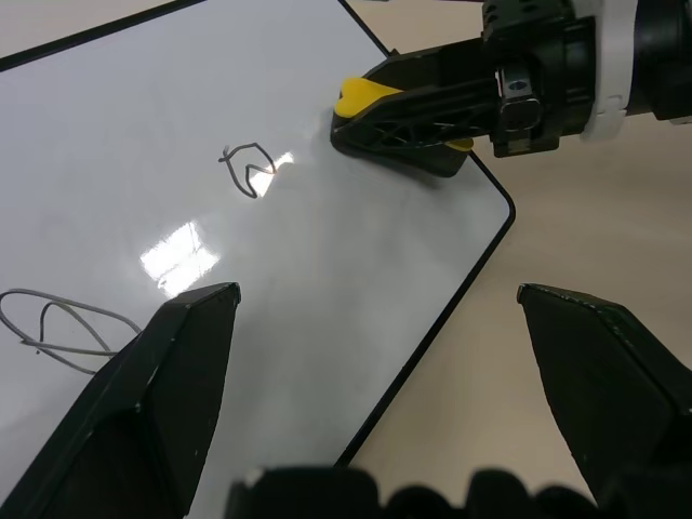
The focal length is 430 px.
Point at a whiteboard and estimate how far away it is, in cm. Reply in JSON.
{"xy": [349, 254], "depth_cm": 19.8}
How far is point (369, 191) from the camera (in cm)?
21.4
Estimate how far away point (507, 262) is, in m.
0.254
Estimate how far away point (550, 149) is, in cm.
18.2
